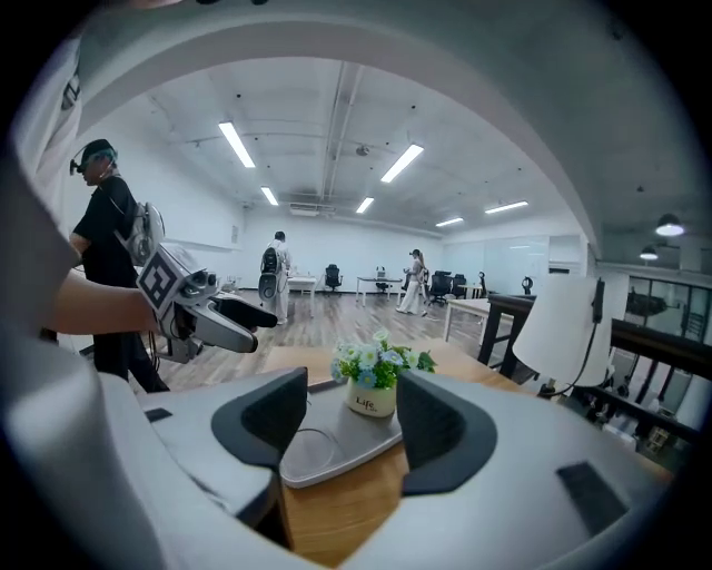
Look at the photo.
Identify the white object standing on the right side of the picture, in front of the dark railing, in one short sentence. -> It is a lamp with a white shade.
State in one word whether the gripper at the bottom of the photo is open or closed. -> Open
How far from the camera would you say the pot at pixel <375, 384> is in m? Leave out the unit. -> 0.32
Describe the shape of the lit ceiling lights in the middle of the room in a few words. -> Long, thin rectangles
